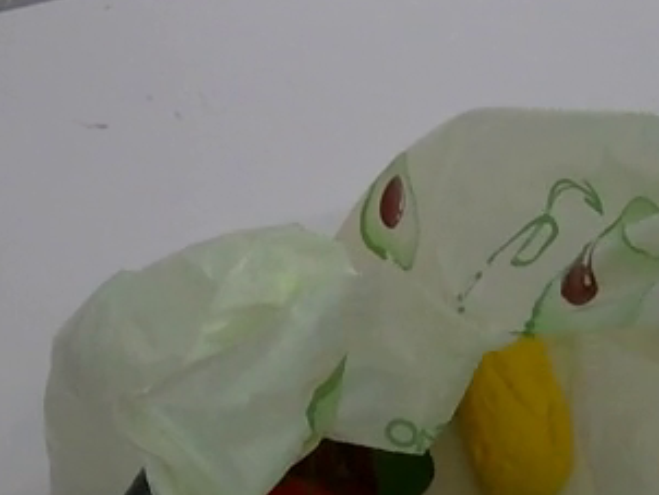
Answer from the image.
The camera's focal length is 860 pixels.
distance from the plastic bag at (243, 341) to point (40, 175) is roughly 460 mm
distance from point (103, 123) to point (319, 487) is roughly 318 mm
distance from point (234, 282) to point (228, 214) is roughly 375 mm
